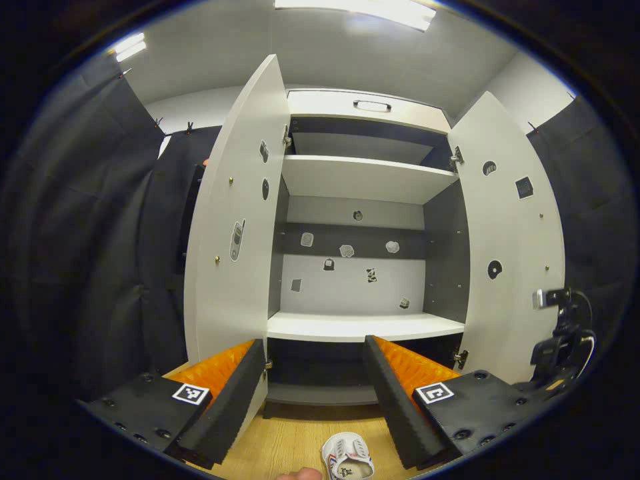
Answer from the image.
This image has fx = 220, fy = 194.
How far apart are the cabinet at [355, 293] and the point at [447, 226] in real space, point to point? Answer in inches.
13.9 in
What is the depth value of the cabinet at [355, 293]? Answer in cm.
61.2 cm
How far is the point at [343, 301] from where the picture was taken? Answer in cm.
60.9 cm
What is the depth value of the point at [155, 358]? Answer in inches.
25.3 in
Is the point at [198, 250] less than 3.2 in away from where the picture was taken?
no
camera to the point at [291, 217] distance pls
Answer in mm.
635 mm
